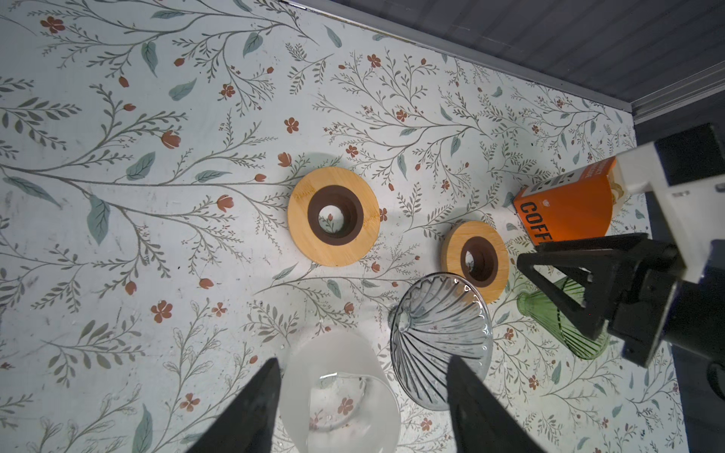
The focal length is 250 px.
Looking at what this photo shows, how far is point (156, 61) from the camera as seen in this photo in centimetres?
25.0

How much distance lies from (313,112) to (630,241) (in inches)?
13.01

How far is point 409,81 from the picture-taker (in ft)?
1.16

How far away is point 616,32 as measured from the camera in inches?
16.17

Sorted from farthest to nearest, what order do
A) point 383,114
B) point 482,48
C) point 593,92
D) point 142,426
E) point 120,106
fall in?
1. point 593,92
2. point 482,48
3. point 383,114
4. point 120,106
5. point 142,426

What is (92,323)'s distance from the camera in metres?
0.21

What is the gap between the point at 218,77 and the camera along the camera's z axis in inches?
10.56

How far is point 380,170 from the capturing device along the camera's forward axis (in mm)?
321

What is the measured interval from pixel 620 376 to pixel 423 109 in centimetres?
52.8

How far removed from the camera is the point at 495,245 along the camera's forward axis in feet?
1.10

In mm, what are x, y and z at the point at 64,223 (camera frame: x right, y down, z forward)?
(-249, -3, 212)

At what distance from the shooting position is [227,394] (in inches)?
9.27

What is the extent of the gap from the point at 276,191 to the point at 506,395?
1.264ft

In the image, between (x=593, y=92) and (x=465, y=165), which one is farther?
(x=593, y=92)

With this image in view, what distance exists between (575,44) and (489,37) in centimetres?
15.4

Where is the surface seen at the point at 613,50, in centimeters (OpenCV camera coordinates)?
(44.0, -29.0, 44.7)

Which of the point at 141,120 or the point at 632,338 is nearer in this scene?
the point at 632,338
